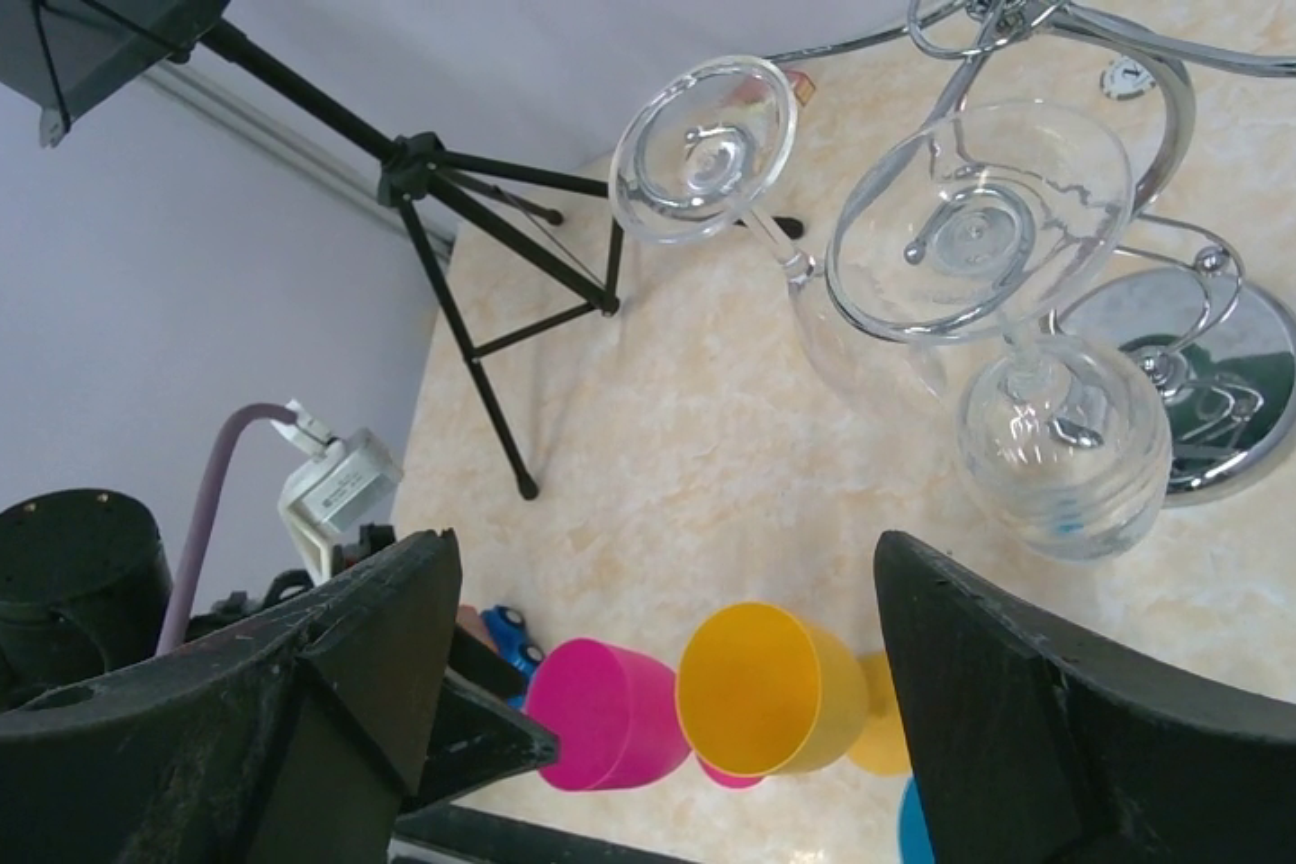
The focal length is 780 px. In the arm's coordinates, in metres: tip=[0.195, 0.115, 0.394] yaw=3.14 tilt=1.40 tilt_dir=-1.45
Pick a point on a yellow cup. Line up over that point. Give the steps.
Yellow cup: at (773, 702)
Going straight down, the gripper lands at: (1095, 739)
Error right in the picture ≈ -0.126 m
Error up in the picture ≈ 0.017 m
Picture right, in the arm's axes = (cos(yaw), sin(yaw)) = (cos(3.14), sin(3.14)) = (-1.000, 0.002)
Picture up, in the arm's axes = (-sin(yaw), cos(yaw)) = (-0.002, -1.000)
Move = error right · picture right + error up · picture up = -0.126 · (-1.000, 0.002) + 0.017 · (-0.002, -1.000) = (0.126, -0.017) m
New position = tip + move = (0.195, 0.115) + (0.126, -0.017) = (0.321, 0.098) m
Distance to move = √(0.126² + (-0.017)²) = 0.127 m
Already lined up (within 0.02 m)? 0.127 ≥ 0.02, so no
